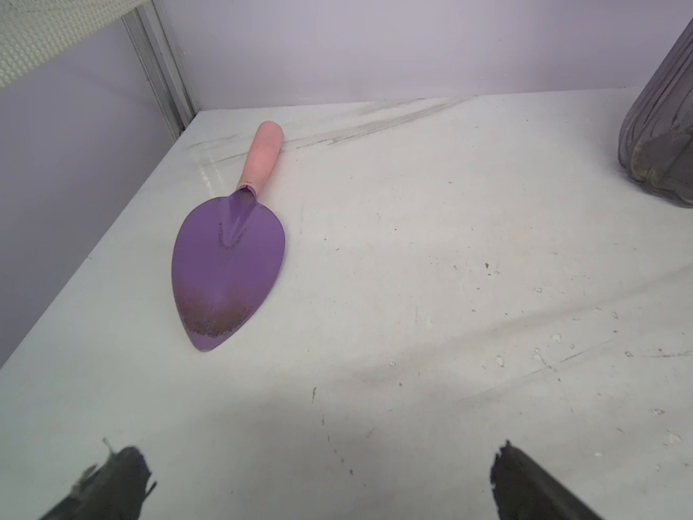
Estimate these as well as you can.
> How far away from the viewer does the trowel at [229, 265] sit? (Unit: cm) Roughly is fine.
22
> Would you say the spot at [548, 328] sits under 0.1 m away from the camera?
no
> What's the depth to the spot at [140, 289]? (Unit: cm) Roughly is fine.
24
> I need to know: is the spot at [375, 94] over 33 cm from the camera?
yes
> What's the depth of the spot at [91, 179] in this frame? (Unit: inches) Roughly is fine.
12
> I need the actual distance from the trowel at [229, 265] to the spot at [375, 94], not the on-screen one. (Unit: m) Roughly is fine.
0.29
